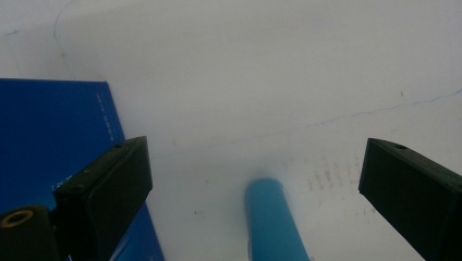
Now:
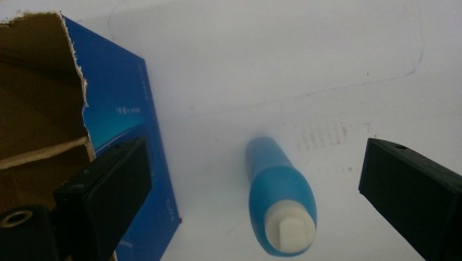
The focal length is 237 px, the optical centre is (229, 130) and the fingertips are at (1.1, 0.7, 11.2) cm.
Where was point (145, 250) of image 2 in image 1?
out of view
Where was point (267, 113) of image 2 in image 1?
[270, 148]
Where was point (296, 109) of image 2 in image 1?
[308, 141]
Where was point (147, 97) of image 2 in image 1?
[113, 136]
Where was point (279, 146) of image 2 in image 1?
[286, 186]
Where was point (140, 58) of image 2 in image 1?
[99, 83]
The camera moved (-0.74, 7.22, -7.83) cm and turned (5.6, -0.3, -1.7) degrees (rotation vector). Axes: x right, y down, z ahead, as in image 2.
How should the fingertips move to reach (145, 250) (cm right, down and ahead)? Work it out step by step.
In image 1: out of view, so can't triangulate
Estimated depth ~ 24.6 cm
Right of the camera ~ -8.9 cm
Down from the camera ~ 12.7 cm
Offset = (right, down, depth) - fingertips = (-8.9, 12.7, 24.6) - (1.1, 0.7, 11.2) = (-10.0, 12.0, 13.4) cm
Between the fingers? no
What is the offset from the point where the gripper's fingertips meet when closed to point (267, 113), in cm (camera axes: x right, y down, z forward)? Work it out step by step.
In image 1: (270, 148)
Lens distortion: small
Without the rotation = (270, 148) rotated by (-5.6, 0.3, 1.7) degrees = (271, 173)
Shift in y = 173 - 113 = 60 px
Pixels from centre = 173 - 130 = 43 px
Depth = (focal length * move down - pixels from centre * move ahead) / shift = (237 * 7.22 - 43 * (-7.83)) / 60 = (1711.14 - (-336.69)) / 60 = 2047.83 / 60 = 34.1 cm
Right of the camera = (x - centre x) * depth / focal length = (267 - 229) * 34.1 / 237 = 5.5 cm
Down from the camera = (y - centre y) * depth / focal length = (113 - 130) * 34.1 / 237 = -2.4 cm
Offset = (right, down, depth) - fingertips = (5.5, -2.4, 34.1) - (1.1, 0.7, 11.2) = (4.4, -3.1, 22.9) cm
Between the fingers? no
